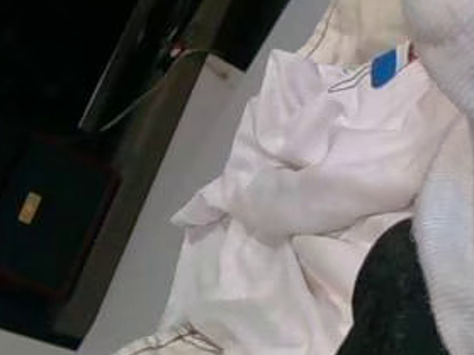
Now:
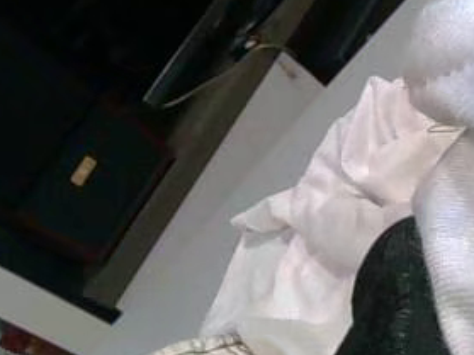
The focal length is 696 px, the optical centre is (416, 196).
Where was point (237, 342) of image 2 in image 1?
[191, 331]
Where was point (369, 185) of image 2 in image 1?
[286, 155]
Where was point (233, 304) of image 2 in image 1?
[185, 299]
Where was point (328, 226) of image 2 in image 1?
[256, 202]
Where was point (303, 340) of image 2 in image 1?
[248, 314]
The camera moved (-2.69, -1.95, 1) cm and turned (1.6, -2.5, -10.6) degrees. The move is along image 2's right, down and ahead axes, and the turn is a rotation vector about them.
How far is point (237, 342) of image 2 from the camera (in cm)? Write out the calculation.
In image 1: (191, 331)
Lens distortion: small
With the camera's turn undone = (191, 331) rotated by (-1.6, 2.5, 10.6) degrees = (200, 309)
Disparity in x = 200 − 237 = -37 px
Pixels from centre = 200 − 416 = -216 px
Depth = (focal length × move right − pixels from centre × move ahead) ÷ disparity = (696 × (-2.69) − (-216) × 1) ÷ (-37) = (-1872.24 − (-216)) ÷ (-37) = -1656.24 ÷ (-37) = 44.8 cm
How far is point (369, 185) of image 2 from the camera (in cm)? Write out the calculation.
In image 1: (286, 155)
Lens distortion: small
With the camera's turn undone = (286, 155) rotated by (-1.6, 2.5, 10.6) degrees = (325, 154)
Disparity in x = 325 − 369 = -44 px
Pixels from centre = 325 − 416 = -91 px
Depth = (focal length × move right − pixels from centre × move ahead) ÷ disparity = (696 × (-2.69) − (-91) × 1) ÷ (-44) = (-1872.24 − (-91)) ÷ (-44) = -1781.24 ÷ (-44) = 40.5 cm
